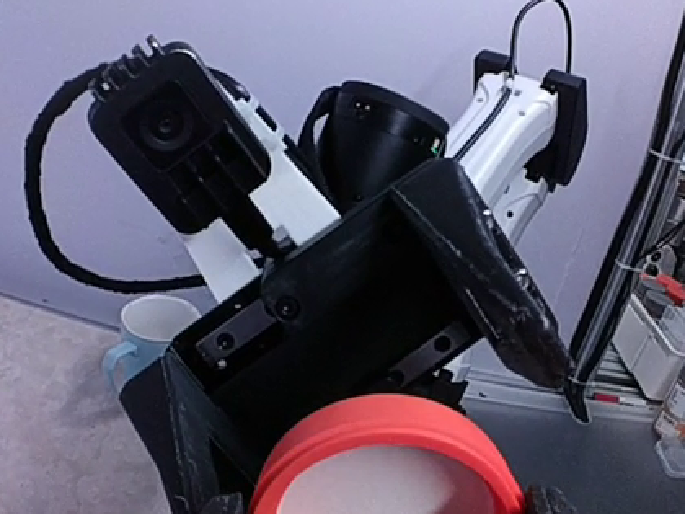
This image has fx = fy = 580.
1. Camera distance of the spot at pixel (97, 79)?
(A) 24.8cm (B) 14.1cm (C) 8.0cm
(B) 14.1cm
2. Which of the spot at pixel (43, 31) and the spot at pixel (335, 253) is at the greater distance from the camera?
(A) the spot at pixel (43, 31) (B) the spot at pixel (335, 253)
(A) the spot at pixel (43, 31)
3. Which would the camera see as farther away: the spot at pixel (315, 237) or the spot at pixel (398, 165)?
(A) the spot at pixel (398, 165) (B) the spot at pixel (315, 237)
(A) the spot at pixel (398, 165)
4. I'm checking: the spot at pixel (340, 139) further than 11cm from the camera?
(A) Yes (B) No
(A) Yes
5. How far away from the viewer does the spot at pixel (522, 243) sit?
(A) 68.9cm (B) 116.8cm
(A) 68.9cm
